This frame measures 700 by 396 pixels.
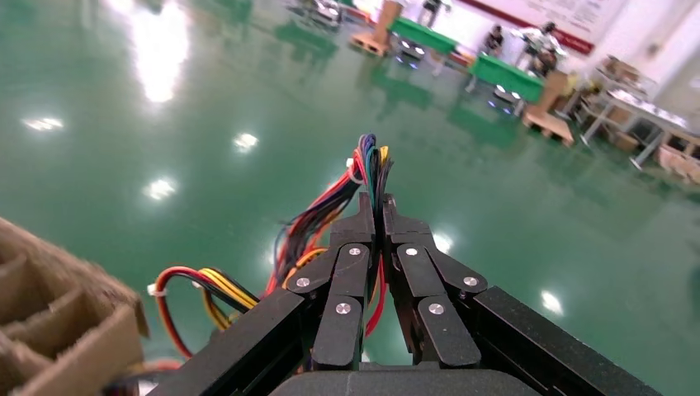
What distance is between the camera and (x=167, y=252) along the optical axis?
5.698 ft

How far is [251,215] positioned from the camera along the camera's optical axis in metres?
2.135

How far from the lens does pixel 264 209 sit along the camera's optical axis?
2.205m

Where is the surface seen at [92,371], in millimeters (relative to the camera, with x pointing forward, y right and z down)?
(424, -309, 202)

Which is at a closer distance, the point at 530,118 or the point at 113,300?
the point at 113,300

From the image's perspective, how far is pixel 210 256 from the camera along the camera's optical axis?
180.3cm

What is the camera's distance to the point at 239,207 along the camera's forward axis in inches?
84.69

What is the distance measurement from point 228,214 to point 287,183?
527mm

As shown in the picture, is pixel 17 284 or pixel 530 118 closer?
pixel 17 284

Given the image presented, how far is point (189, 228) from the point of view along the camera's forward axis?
190.3 centimetres

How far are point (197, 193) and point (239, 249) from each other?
48.9 centimetres

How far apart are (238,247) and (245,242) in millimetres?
53

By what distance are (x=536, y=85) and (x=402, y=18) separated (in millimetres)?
2332

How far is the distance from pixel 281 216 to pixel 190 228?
525mm

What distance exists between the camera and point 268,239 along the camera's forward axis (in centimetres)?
202.7

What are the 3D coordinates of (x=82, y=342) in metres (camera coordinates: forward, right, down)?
(0.404, -0.306, 0.160)

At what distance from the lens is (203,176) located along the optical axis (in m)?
2.257

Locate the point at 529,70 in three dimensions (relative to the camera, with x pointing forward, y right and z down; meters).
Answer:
(5.660, 2.798, -2.081)

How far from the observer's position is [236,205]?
2.157 m

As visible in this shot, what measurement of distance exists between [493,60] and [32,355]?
20.191ft
